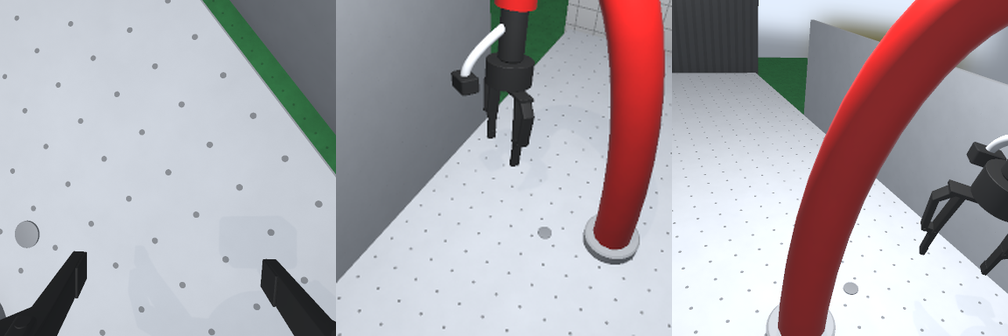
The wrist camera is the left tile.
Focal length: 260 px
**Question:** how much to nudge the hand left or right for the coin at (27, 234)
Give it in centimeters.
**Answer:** 12.4 cm left

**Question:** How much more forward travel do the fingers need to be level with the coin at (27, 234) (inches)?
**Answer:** 3.7 in

